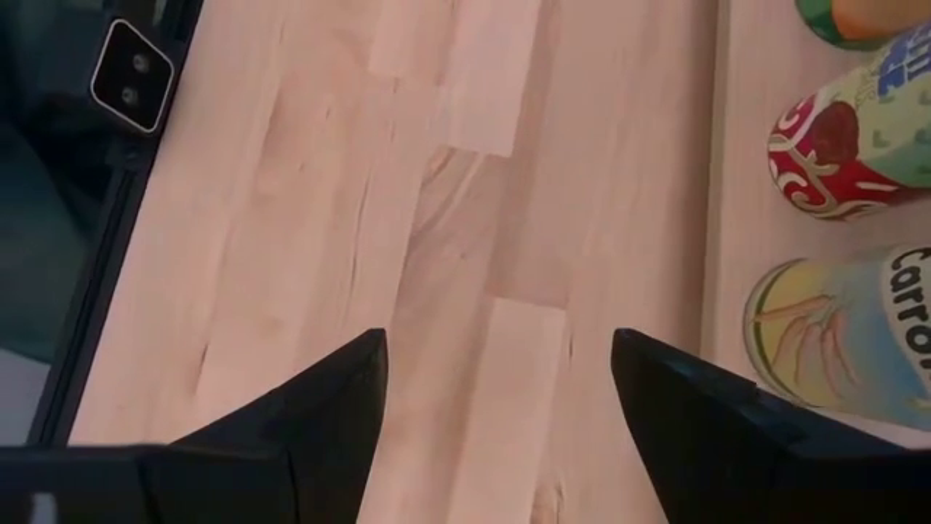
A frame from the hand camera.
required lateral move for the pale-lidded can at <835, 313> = right
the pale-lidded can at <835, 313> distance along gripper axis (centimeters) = 5
